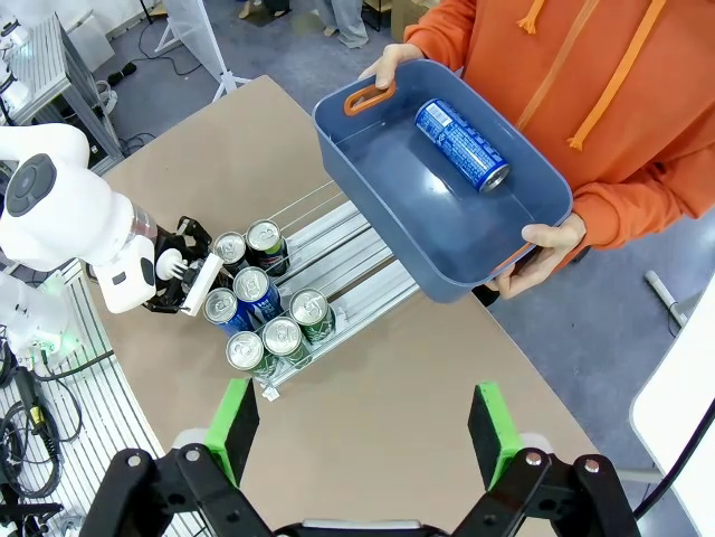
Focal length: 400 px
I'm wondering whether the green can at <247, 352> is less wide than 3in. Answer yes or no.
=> yes
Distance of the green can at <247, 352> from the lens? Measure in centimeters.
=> Its depth is about 51cm.
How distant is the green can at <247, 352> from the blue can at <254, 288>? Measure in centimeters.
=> I'd say 9cm.
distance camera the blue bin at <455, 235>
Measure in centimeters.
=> I'd estimate 50cm.
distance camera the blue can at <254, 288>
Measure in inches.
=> 21in.
